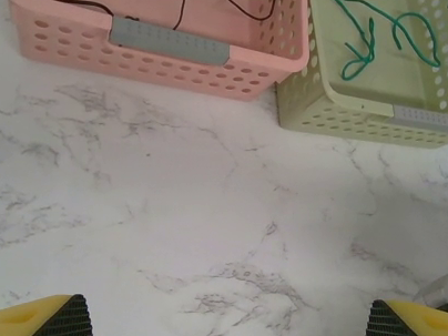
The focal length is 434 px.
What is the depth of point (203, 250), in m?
0.34
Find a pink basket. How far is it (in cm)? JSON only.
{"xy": [173, 38], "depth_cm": 28.1}
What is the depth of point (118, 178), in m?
0.33
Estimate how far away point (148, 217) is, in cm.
32.8
